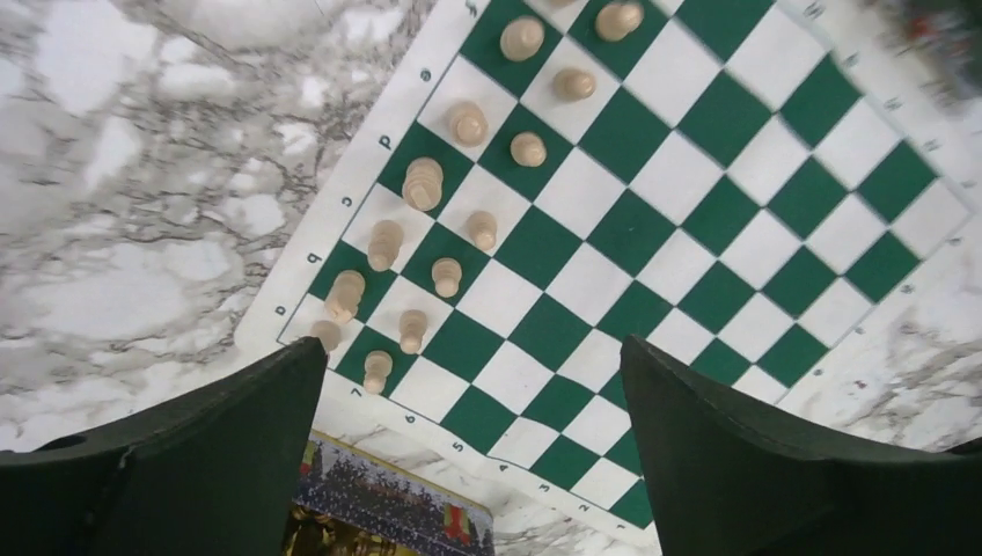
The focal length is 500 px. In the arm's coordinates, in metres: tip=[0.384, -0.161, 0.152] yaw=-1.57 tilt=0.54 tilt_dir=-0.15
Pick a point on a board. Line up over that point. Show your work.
Board: pixel (718, 197)
Going straight down, the gripper lands at: (458, 237)
Offset right in the picture ≈ 0.144 m
Offset up in the picture ≈ 0.021 m
Picture right, in the arm's axes = (cos(yaw), sin(yaw)) = (cos(-1.57), sin(-1.57)) = (0.001, -1.000)
Picture up, in the arm's axes = (-sin(yaw), cos(yaw)) = (1.000, 0.001)
Move = offset right × picture right + offset up × picture up = 0.144 × (0.001, -1.000) + 0.021 × (1.000, 0.001) = (0.021, -0.144) m
Target = tip + move = (0.384, -0.161) + (0.021, -0.144) = (0.405, -0.305) m
Length of the move = √(0.021² + (-0.144)²) = 0.146 m
Lined up before the move (within 0.02 m)? 0.146 ≥ 0.02, so no
